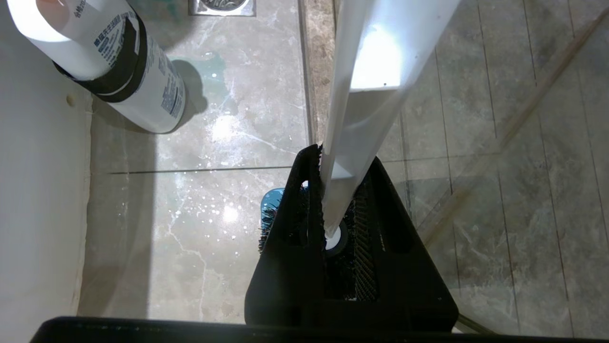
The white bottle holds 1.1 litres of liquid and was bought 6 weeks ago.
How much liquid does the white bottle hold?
The white bottle holds 1.1 litres of liquid.

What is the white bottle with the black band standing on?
The bottle is standing on a wet tiled floor.

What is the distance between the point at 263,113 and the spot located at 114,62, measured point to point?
approximately 21.6 centimetres

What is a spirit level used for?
A spirit level is used to check whether a surface is perfectly horizontal or vertical.

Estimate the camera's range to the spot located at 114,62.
approximately 26.0 centimetres

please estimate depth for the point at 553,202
approximately 46.0 centimetres

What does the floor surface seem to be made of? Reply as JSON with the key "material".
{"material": "tile"}

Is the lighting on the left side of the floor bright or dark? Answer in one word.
Bright

